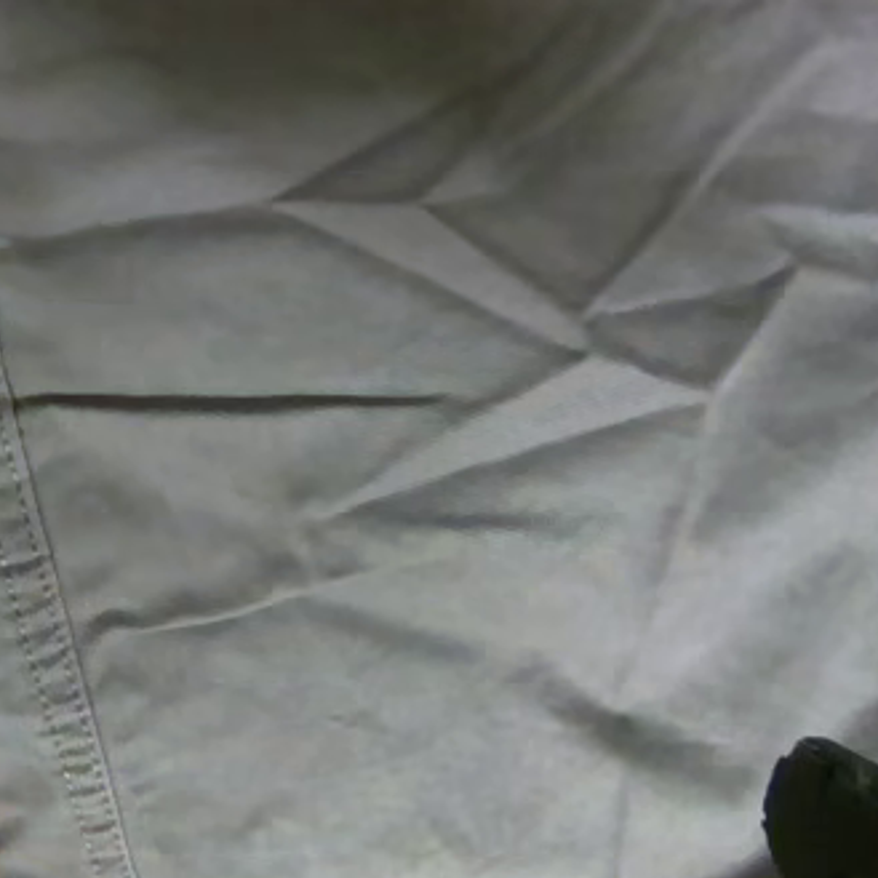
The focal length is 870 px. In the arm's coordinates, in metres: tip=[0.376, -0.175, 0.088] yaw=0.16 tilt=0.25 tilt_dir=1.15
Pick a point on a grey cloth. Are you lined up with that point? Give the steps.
Grey cloth: at (521, 388)
Where the gripper would land: (302, 528)
Error right in the image ~ 0.047 m
Error up in the image ~ 0.030 m
Image right, in the arm's axes = (cos(yaw), sin(yaw)) = (cos(0.16), sin(0.16)) = (0.987, 0.159)
Image up, in the arm's axes = (-sin(yaw), cos(yaw)) = (-0.159, 0.987)
Move = error right * image right + error up * image up = 0.047 * (0.987, 0.159) + 0.030 * (-0.159, 0.987) = (0.042, 0.037) m
New position = tip + move = (0.376, -0.175) + (0.042, 0.037) = (0.418, -0.138) m
Distance to move = sqrt(0.042**2 + 0.037**2) = 0.056 m
Lined up (within 0.02 m)? 0.056 >= 0.02, so no
